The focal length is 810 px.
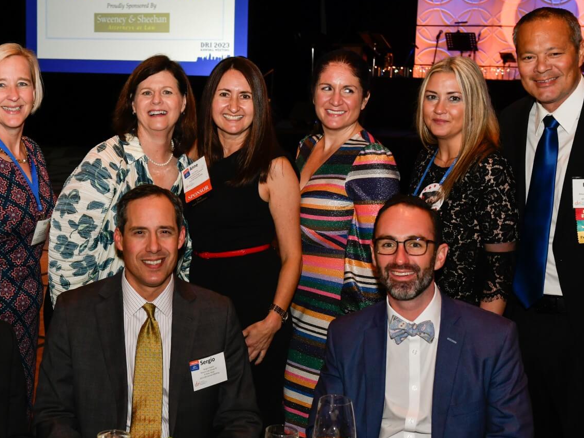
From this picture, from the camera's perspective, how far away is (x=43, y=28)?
1158 centimetres

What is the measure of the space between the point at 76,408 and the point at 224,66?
4.66 feet

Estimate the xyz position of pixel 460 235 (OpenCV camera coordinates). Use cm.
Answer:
(57, 5, 284)

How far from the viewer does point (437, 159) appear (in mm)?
3085

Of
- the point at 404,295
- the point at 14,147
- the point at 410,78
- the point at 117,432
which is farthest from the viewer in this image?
the point at 410,78

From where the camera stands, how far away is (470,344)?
91.9 inches

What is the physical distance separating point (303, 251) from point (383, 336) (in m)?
0.82

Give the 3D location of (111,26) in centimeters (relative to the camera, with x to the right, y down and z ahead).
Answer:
(-250, -268, 1105)

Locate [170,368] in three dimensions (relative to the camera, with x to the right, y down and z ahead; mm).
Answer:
(-362, 445, 2396)

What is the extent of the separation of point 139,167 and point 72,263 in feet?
1.46

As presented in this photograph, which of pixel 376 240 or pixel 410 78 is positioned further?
pixel 410 78

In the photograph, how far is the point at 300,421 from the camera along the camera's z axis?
122 inches

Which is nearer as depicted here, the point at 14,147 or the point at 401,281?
the point at 401,281

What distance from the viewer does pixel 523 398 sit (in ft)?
7.62

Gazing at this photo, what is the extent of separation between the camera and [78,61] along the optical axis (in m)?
11.5

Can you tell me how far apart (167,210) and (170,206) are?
0.02 meters

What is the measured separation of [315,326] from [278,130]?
8233 millimetres

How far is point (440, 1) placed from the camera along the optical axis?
15088 mm

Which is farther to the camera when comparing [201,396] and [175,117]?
[175,117]

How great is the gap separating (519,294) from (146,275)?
1298mm

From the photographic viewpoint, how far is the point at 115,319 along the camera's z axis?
2404 millimetres

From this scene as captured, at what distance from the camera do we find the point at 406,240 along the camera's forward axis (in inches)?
94.4

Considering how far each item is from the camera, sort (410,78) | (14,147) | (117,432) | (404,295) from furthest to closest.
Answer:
(410,78) → (14,147) → (404,295) → (117,432)
